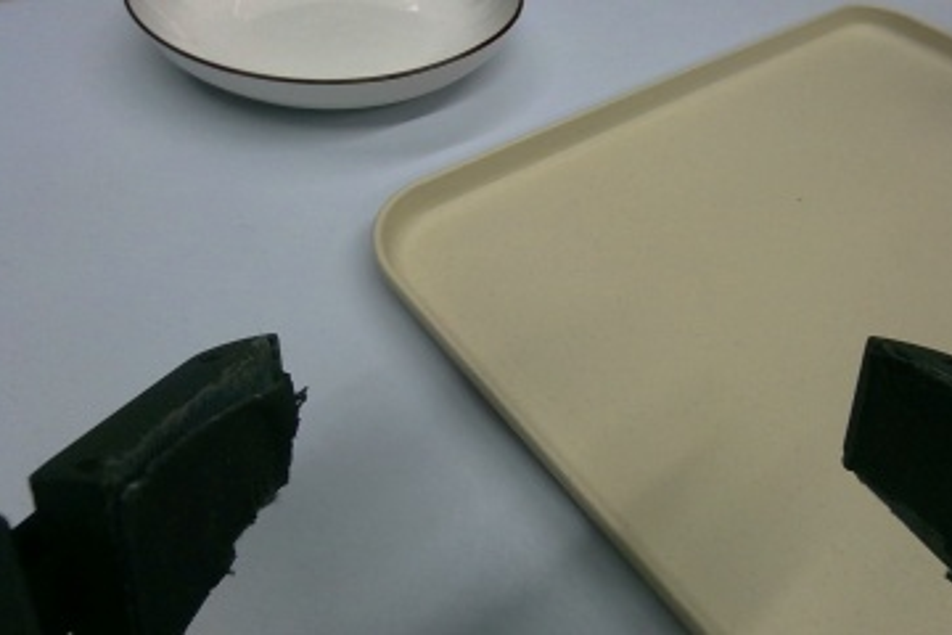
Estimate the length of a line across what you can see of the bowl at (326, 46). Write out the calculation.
Actual span ≈ 13.1 cm
Edge pixels: (165, 55), (487, 55)
Span in the image = 487 − 165 = 322 px
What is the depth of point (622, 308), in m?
0.202
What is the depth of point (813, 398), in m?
0.187
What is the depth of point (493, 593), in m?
0.143
